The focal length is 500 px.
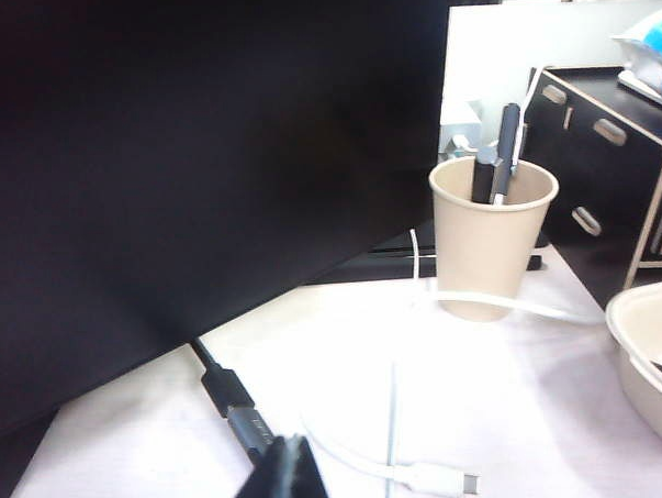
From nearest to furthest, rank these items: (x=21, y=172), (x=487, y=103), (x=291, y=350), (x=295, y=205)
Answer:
(x=21, y=172) → (x=295, y=205) → (x=291, y=350) → (x=487, y=103)

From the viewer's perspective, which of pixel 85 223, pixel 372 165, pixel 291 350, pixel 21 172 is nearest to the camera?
pixel 21 172

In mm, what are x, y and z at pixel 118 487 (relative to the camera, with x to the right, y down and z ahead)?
(-102, 114, 242)

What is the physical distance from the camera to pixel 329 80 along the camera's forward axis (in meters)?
0.246

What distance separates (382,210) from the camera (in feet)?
1.031

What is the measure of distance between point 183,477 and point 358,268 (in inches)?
7.28

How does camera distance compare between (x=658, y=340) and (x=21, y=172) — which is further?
(x=658, y=340)

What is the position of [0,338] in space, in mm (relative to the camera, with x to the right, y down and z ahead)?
(-129, 35, 198)

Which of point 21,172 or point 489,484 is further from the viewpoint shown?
point 489,484

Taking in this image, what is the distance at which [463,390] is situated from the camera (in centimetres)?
28.1

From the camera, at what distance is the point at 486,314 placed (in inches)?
12.87

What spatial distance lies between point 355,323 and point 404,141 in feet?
0.404

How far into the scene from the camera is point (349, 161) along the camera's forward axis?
0.278 metres

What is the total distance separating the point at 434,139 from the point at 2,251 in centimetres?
23.8

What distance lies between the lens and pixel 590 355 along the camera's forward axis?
30.0 centimetres

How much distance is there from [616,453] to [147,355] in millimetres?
236

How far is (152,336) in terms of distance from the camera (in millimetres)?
245

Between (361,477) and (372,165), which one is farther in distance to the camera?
(372,165)

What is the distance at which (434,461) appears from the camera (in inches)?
9.62

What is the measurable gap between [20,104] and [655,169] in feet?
1.004

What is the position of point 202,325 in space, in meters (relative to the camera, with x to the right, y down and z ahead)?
(-0.067, 0.040, 0.262)

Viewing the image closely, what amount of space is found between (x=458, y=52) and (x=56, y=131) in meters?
0.392

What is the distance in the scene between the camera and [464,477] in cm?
22.9
